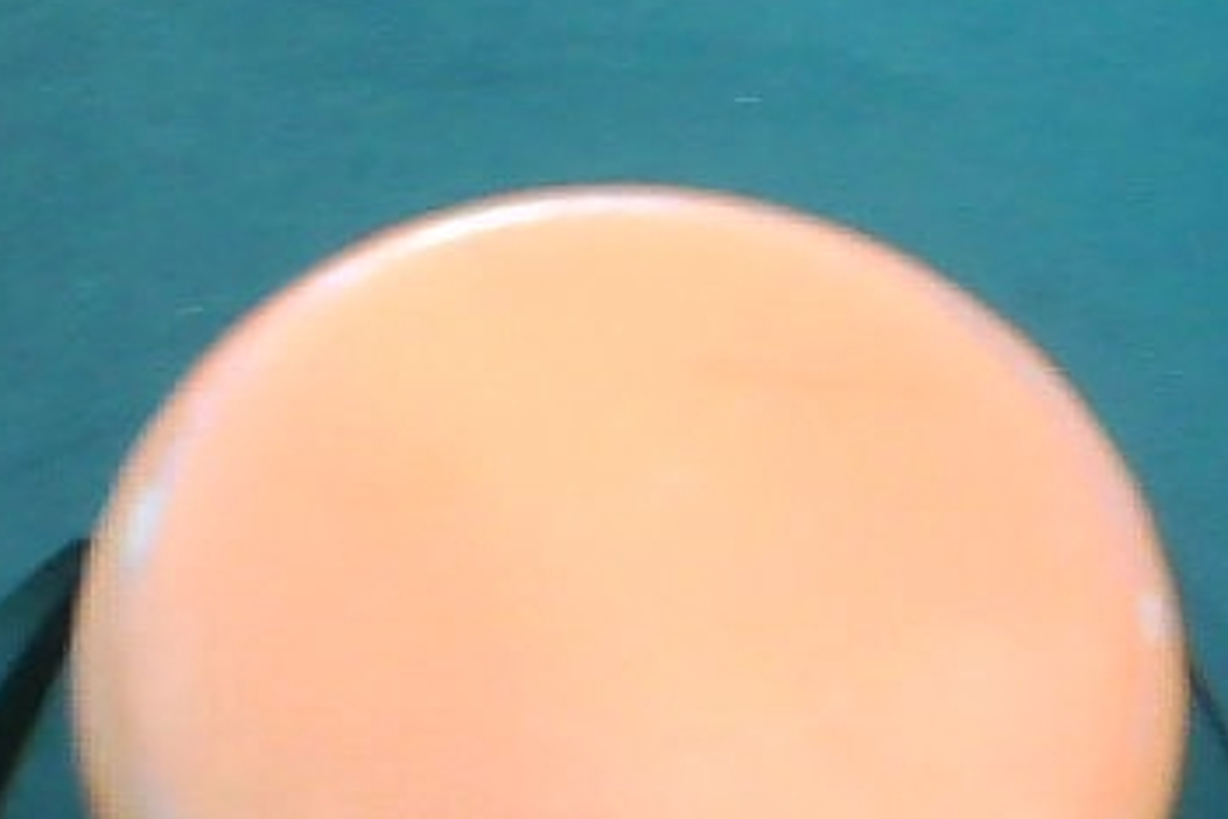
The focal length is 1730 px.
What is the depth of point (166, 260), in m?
0.556
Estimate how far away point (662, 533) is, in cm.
8.7
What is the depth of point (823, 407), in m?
0.093
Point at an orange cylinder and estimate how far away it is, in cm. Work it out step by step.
Pixel: (634, 642)
Opposite edges: (78, 630), (1177, 630)
Span in pixels = 1177 − 78 = 1099 px
True span ≈ 5.3 cm
Depth = focal length × true span ÷ span in pixels = 1730 × 5.3 ÷ 1099 = 8.3 cm
